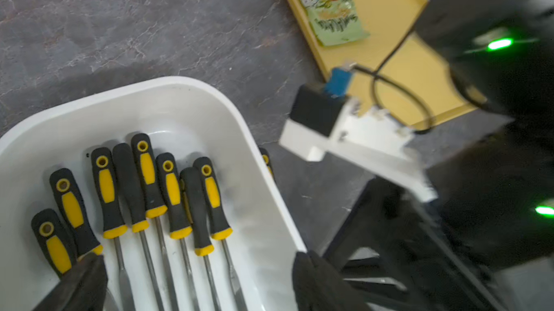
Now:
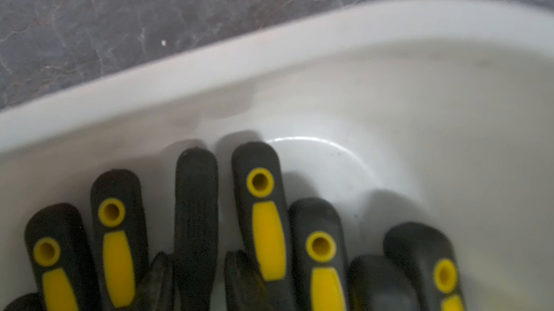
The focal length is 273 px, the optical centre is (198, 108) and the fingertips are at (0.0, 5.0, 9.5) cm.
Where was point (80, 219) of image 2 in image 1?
[73, 174]
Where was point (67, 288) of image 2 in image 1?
[74, 199]
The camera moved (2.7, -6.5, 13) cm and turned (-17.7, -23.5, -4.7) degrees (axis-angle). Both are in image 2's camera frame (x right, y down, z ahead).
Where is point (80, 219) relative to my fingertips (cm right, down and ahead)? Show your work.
Same point in image 1: (73, 174)
Lens distortion: small
With the camera's turn undone = (73, 174) rotated by (17.7, 23.5, 4.7) degrees = (194, 80)
Shift in y = 80 - 219 = -139 px
Pixels from centre = 80 - 108 = -28 px
Depth = (focal length * move down - pixels from centre * move ahead) / shift = (273 * (-6.5) - (-28) * 13) / (-139) = (-1774.5 - (-364)) / (-139) = -1410.5 / (-139) = 10.1 cm
Right of the camera: about -4.4 cm
Down from the camera: about 3.9 cm
Offset = (right, down, depth) - fingertips = (-4.4, 3.9, 10.1) - (0.0, 5.0, 9.5) = (-4.4, -1.1, 0.6) cm
Is that point where the fingertips would close? maybe
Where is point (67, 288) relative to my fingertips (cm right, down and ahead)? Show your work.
Same point in image 1: (74, 199)
Lens distortion: small
With the camera's turn undone = (74, 199) rotated by (17.7, 23.5, 4.7) degrees = (194, 102)
Shift in y = 102 - 288 = -186 px
Pixels from centre = 102 - 108 = -6 px
Depth = (focal length * move down - pixels from centre * move ahead) / shift = (273 * (-6.5) - (-6) * 13) / (-186) = (-1774.5 - (-78)) / (-186) = -1696.5 / (-186) = 9.1 cm
Right of the camera: about -4.4 cm
Down from the camera: about 5.6 cm
Offset = (right, down, depth) - fingertips = (-4.4, 5.6, 9.1) - (0.0, 5.0, 9.5) = (-4.4, 0.6, -0.4) cm
Is that point where the fingertips would close? maybe
